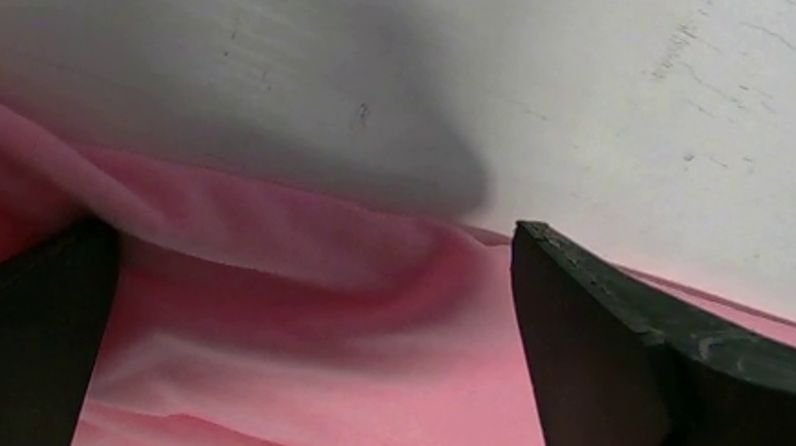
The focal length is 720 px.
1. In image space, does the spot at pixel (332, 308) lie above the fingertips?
No.
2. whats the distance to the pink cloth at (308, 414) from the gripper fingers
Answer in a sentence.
The gap between the jaw tips and the pink cloth at (308, 414) is about 5.0 centimeters.
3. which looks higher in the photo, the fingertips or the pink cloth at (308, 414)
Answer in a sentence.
In the photo, the fingertips appear higher than the pink cloth at (308, 414).
